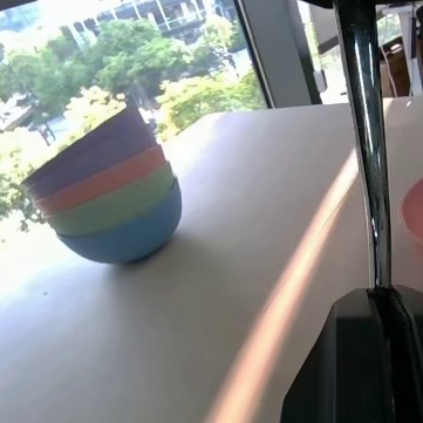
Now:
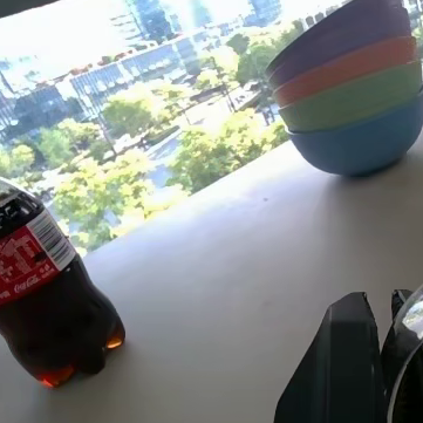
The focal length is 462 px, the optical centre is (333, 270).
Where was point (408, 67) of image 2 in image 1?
[158, 173]
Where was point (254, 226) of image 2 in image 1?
[38, 321]
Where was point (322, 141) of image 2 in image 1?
[92, 239]
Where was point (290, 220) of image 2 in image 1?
[72, 313]
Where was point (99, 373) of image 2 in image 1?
out of view
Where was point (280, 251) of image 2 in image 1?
[66, 349]
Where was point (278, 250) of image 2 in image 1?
[63, 348]
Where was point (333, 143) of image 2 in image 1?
[102, 240]
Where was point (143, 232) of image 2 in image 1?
out of view
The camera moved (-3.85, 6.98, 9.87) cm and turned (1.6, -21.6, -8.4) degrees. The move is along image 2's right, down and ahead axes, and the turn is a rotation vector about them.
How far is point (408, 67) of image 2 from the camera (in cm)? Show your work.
In image 1: (158, 173)
Lens distortion: small
Without the rotation = (158, 173) rotated by (-1.6, 21.6, 8.4) degrees = (354, 181)
Disparity in y = 181 - 67 = 114 px
Pixels from centre = 181 - 270 = -89 px
Depth = (focal length · move down - pixels from centre · move ahead) / disparity = (462 · 6.98 - (-89) · 9.87) / 114 = (3224.76 - (-878.43)) / 114 = 4103.19 / 114 = 36.0 cm
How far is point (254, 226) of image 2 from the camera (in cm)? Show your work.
In image 1: (38, 321)
Lens distortion: too large to triangulate
Estimated depth ≈ 39.1 cm
